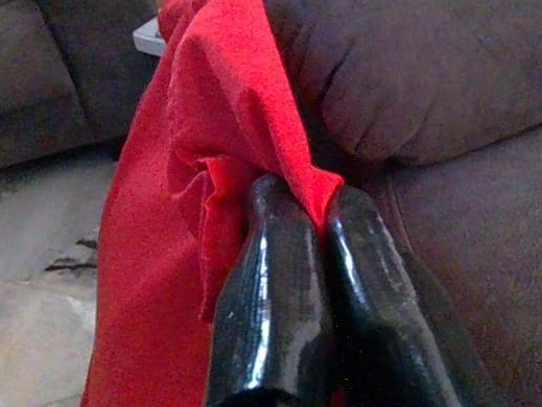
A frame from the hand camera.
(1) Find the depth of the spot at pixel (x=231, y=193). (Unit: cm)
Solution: Close to 9.6 centimeters.
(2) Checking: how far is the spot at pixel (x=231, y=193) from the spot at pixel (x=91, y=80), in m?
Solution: Just about 0.935 meters.
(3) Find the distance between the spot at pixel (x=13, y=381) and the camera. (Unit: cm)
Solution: Roughly 66.2 centimeters.
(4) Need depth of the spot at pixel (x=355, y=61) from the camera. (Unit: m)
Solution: I'd estimate 0.243 meters.
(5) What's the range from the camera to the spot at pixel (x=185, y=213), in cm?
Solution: I'd estimate 11.1 centimeters.
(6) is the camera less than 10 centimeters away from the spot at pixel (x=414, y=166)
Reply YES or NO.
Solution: NO.
